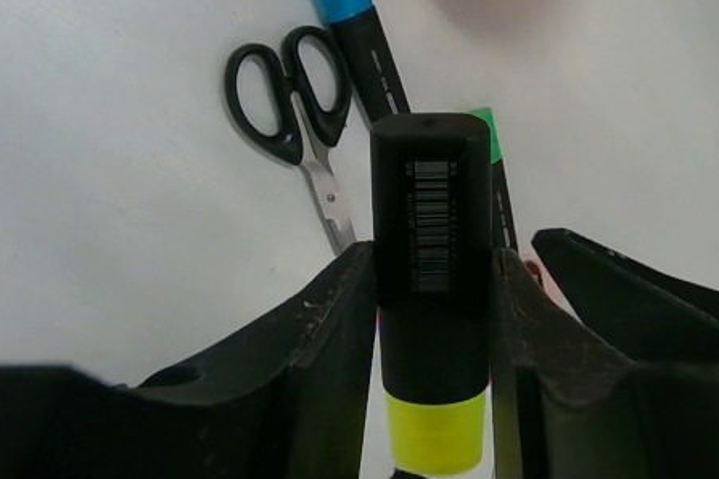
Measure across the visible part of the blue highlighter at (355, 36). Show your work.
Real size ≈ 2.4 cm
Edges: (338, 43), (381, 26)
Apparent size = √((381 - 338)² + (43 - 26)²) = 46 px
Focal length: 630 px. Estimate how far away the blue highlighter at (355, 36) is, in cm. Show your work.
Depth = focal length × real size / apparent size = 630 × 2.4 / 46 = 32.9 cm
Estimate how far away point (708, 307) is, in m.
0.20
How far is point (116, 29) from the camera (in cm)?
25.7
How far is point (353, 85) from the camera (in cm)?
33.2
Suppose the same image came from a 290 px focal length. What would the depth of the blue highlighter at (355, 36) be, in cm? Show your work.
Depth = focal length × real size / apparent size = 290 × 2.4 / 46 = 15.1 cm
